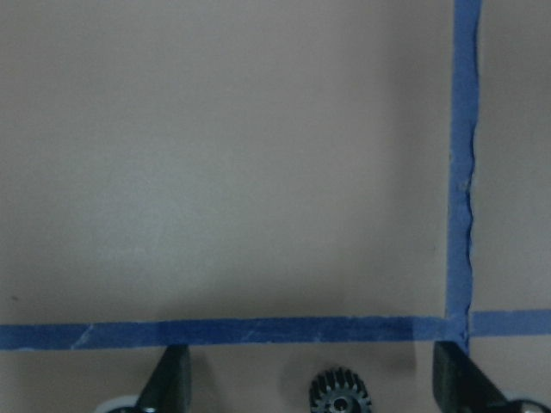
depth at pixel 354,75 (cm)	14.2
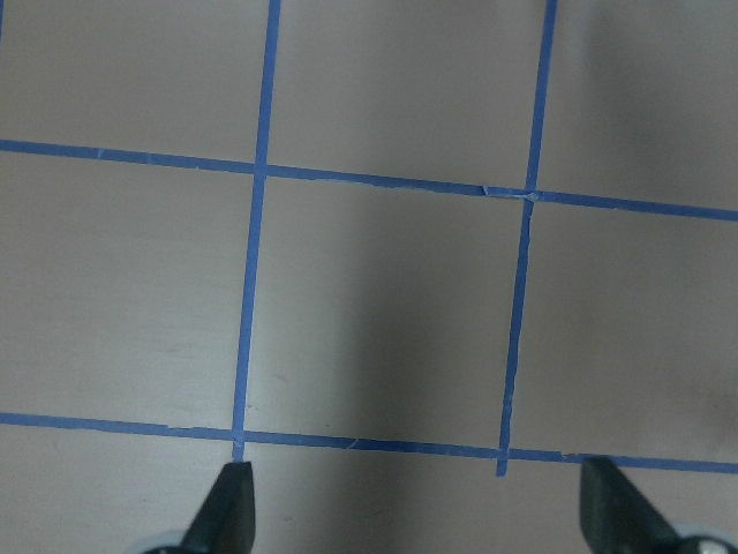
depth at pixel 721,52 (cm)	49.6
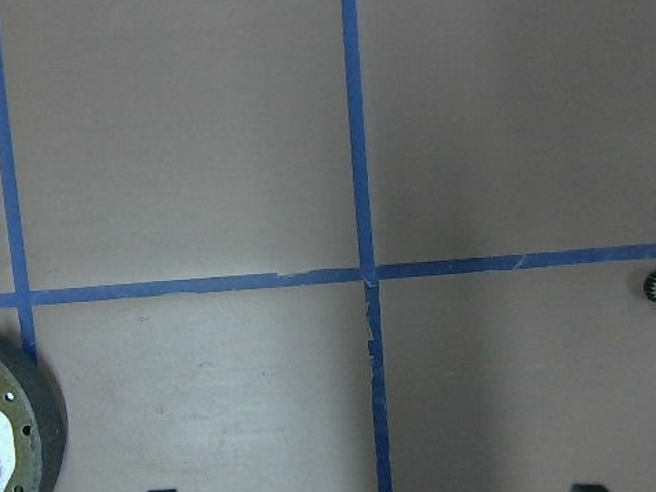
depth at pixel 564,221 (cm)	44.1
